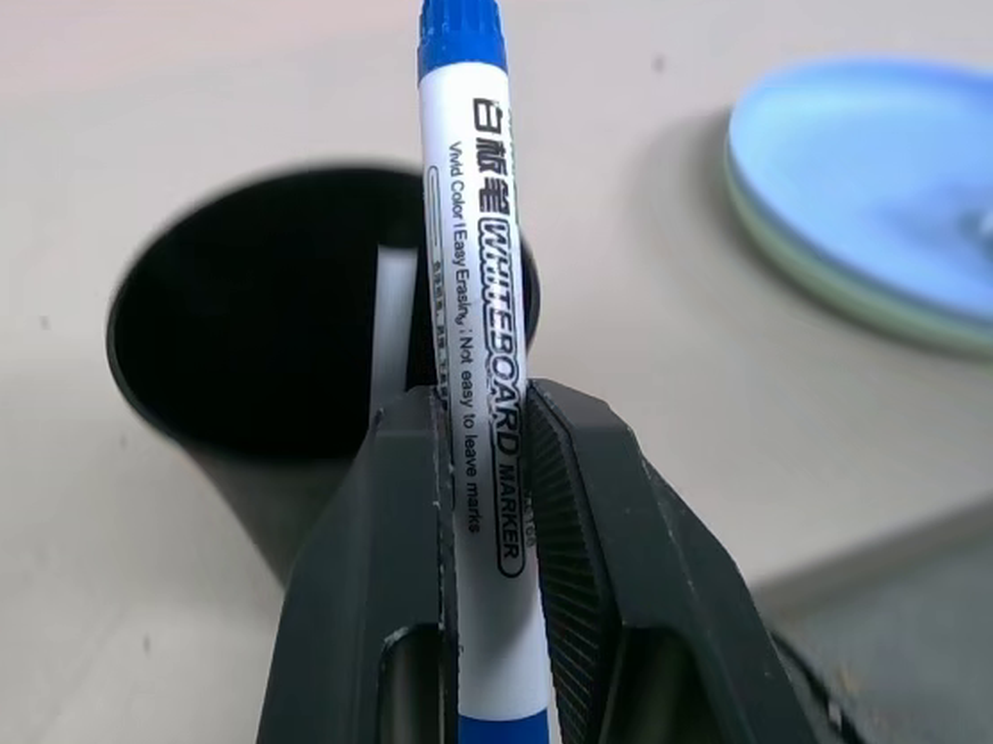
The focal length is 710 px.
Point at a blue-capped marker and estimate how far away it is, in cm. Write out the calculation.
Location: (469, 273)
Edges: (436, 347), (525, 341)
Size in the image = √((525 - 436)² + (347 - 341)²) = 89 px
True size ≈ 1.3 cm
Distance from the camera = focal length × true size / size in the image = 710 × 1.3 / 89 = 10.4 cm
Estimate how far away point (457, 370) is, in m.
0.098
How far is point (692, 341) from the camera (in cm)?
26.6
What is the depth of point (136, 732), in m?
0.178
